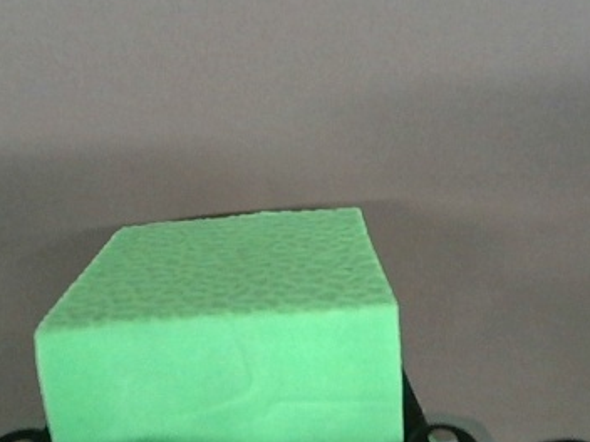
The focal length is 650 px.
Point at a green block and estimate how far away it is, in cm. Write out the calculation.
Position in the image: (218, 359)
Opposite edges: (40, 380), (400, 368)
Span in the image = √((400 − 40)² + (380 − 368)²) = 360 px
True span ≈ 6.0 cm
Distance from the camera = focal length × true span / span in the image = 650 × 6.0 / 360 = 10.8 cm
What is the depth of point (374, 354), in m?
0.108
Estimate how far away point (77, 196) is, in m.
0.177
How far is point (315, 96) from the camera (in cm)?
17.3
